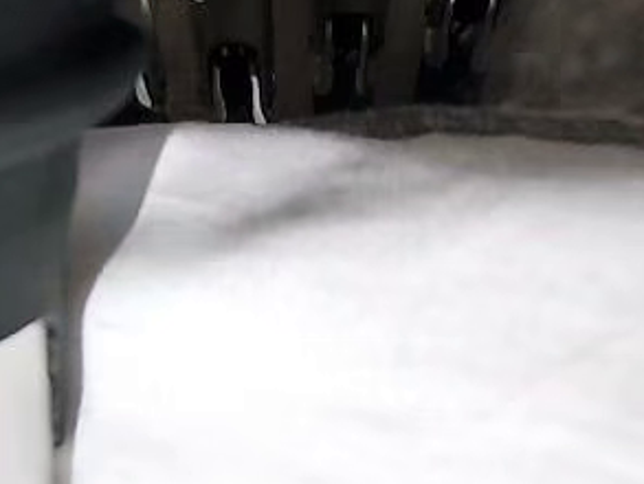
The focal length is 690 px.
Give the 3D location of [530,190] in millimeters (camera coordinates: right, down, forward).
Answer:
(24, -6, 83)

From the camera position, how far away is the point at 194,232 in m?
0.089

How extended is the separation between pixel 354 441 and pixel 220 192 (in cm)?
3.6

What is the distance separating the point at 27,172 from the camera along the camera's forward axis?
61 mm

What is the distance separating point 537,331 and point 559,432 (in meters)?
0.012

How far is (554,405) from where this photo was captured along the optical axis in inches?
3.29

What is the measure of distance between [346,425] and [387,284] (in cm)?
1.9

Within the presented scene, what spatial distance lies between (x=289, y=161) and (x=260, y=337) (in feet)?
0.075

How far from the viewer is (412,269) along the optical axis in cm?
8.4

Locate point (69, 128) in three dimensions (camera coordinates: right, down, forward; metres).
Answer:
(-0.022, -0.010, 0.059)

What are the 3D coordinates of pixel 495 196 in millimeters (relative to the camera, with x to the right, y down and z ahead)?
(20, -5, 83)

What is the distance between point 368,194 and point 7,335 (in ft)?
0.145

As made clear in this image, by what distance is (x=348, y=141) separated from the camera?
90 millimetres

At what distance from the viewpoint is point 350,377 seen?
88mm

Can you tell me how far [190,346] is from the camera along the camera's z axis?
0.296ft

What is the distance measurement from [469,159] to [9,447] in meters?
0.063

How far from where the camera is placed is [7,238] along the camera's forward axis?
0.206ft

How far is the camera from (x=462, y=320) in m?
0.084
